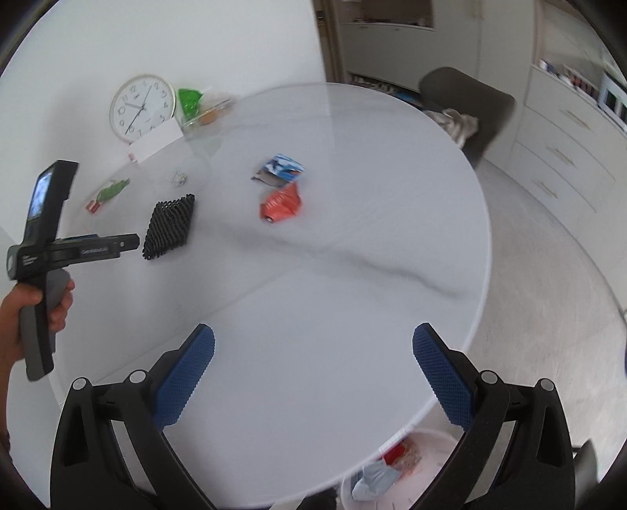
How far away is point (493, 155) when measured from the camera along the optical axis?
4.456 feet

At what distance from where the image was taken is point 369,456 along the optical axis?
176 millimetres

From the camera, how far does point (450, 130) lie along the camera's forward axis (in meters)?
0.625

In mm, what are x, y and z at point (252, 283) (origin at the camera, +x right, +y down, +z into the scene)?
(-78, 32, 307)

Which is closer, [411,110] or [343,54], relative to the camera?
[411,110]

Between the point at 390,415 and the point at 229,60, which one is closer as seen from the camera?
the point at 390,415

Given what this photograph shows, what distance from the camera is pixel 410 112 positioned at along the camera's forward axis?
515 mm

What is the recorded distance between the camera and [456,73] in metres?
0.593

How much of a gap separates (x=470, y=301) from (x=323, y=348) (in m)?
0.184

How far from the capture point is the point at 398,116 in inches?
19.93

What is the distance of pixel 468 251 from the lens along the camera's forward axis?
0.280 m

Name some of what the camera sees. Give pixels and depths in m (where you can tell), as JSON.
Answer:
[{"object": "small crumpled clear wrapper", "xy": [180, 177]}, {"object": "wall clock", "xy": [142, 106], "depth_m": 0.549}, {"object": "glass bowl", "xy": [203, 115]}, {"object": "round white table", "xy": [352, 274], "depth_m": 0.291}, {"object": "black foam net sleeve", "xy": [169, 227]}, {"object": "dark chair", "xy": [466, 106], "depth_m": 0.581}]

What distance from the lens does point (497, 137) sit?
500 mm

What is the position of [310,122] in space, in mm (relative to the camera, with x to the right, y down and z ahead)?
(-7, -335, 533)

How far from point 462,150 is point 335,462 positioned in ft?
2.874

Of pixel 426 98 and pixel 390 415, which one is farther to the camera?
pixel 426 98

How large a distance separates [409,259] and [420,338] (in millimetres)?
206

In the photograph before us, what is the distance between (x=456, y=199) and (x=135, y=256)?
58.6 centimetres
